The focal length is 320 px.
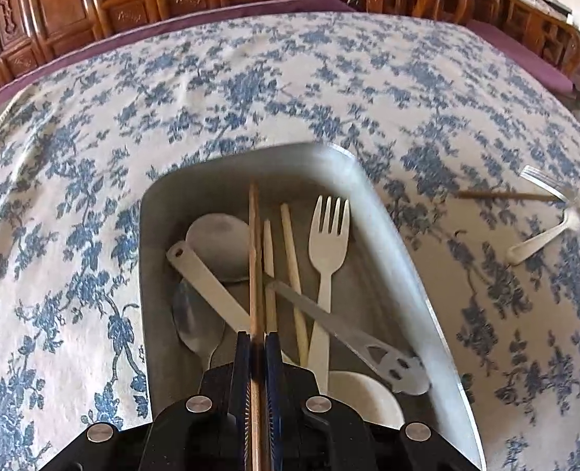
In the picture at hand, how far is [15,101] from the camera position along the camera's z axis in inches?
14.96

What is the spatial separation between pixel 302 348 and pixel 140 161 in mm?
214

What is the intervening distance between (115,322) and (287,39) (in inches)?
17.19

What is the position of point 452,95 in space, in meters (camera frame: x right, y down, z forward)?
(0.203, -0.175, 0.332)

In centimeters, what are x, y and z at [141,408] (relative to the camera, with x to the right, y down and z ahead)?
(-8.1, 9.5, 14.4)

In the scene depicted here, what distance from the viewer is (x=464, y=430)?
10.0 cm

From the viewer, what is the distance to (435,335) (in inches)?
4.74

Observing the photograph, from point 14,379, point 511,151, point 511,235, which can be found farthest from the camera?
point 511,151

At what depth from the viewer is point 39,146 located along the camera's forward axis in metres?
0.29

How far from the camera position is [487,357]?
0.529 ft

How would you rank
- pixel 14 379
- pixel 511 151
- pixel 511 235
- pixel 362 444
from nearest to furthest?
1. pixel 362 444
2. pixel 14 379
3. pixel 511 235
4. pixel 511 151

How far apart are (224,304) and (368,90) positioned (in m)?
0.28

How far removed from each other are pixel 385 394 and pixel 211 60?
42.2 cm

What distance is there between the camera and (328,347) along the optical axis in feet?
0.49

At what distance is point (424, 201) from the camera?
0.23 metres

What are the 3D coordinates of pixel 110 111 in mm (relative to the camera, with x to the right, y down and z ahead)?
(-206, -153, 315)

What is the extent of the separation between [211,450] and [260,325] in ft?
0.23

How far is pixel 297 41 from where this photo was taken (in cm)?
40.7

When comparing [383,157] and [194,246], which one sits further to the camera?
[383,157]

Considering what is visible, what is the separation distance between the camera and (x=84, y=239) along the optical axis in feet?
0.69

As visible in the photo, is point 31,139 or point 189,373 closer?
point 189,373

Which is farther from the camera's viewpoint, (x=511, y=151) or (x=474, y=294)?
(x=511, y=151)

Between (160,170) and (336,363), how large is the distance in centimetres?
20.3
